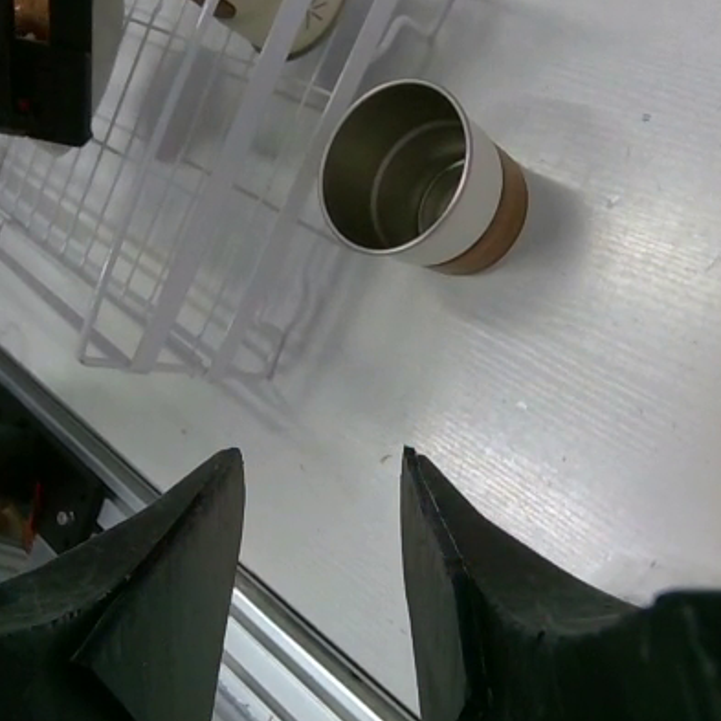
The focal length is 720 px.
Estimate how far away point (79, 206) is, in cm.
57.1
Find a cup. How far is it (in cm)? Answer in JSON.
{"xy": [422, 189], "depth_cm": 39.3}
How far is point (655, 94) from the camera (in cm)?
33.2
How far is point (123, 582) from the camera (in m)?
0.080
